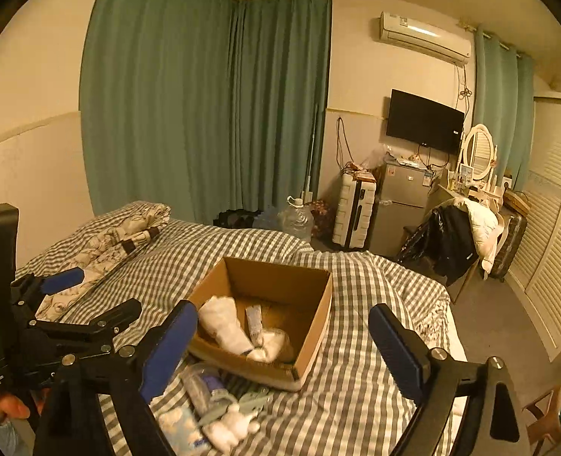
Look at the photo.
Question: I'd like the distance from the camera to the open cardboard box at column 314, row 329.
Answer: 1.0 ft.

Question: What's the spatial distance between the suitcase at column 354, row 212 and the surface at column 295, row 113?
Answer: Estimated: 3.6 ft.

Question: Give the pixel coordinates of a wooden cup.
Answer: No wooden cup in view, so I can't say.

